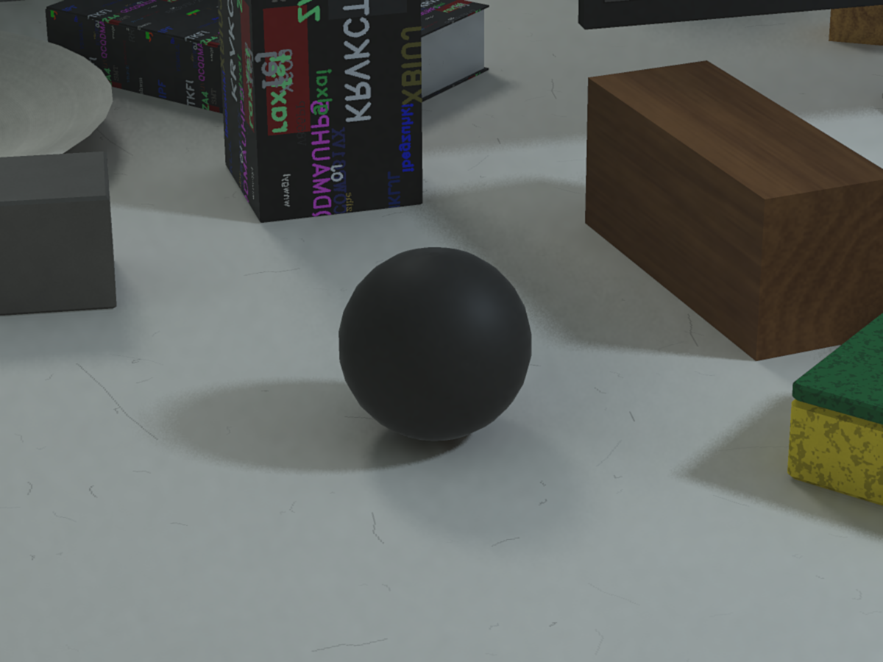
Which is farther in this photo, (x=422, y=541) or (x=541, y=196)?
(x=541, y=196)

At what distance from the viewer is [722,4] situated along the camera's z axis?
1.03 m

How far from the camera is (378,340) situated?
80.2cm

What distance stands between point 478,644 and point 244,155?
36.9 centimetres

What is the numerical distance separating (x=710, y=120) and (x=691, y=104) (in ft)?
0.07

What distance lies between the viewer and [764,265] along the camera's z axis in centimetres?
87.6

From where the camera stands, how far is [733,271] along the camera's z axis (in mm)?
897

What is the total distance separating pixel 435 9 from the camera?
1.18 metres

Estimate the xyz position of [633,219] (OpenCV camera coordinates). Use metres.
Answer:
(0.077, -0.045, 0.970)

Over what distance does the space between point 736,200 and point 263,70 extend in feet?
0.71

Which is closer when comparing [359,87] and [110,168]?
[359,87]

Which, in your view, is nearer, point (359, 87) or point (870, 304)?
point (870, 304)

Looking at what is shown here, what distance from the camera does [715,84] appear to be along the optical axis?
0.98 m

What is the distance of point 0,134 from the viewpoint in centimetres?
110.2

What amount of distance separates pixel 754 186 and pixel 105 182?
250mm

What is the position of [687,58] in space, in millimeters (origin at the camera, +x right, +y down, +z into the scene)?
(124, -137, 1211)

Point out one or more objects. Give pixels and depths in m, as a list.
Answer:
- ball [435,343]: 0.796 m

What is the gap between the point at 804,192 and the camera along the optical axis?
0.87 metres
